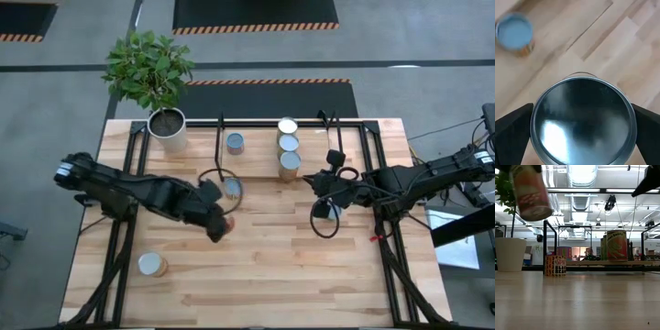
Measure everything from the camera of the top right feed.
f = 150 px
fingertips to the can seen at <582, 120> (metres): 0.014
